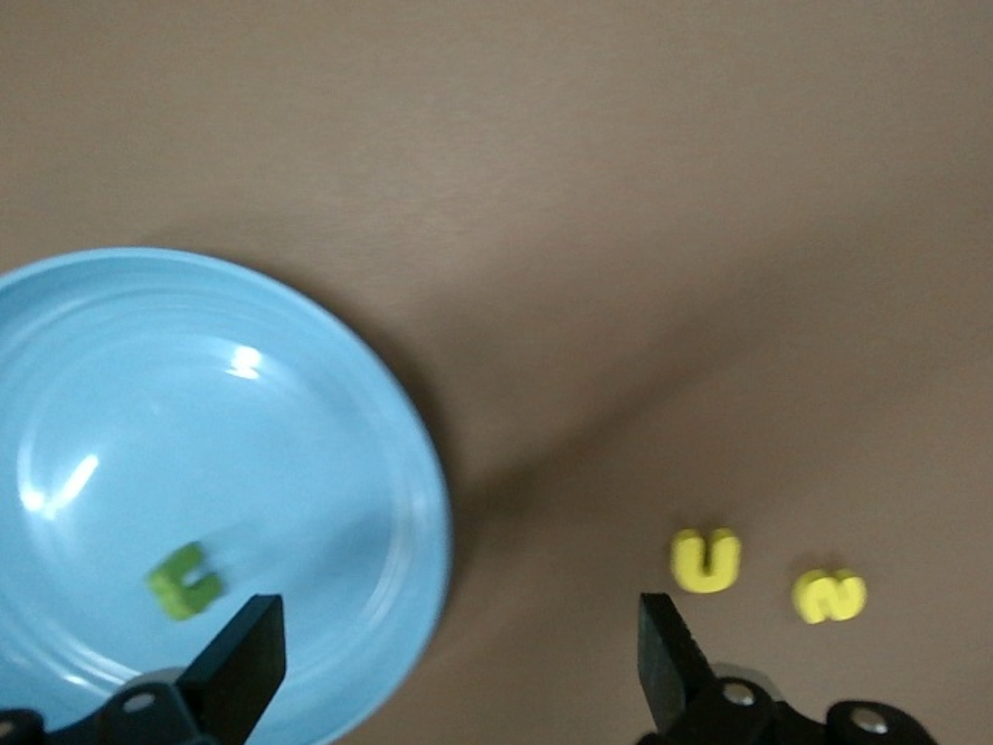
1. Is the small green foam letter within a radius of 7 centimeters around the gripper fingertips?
No.
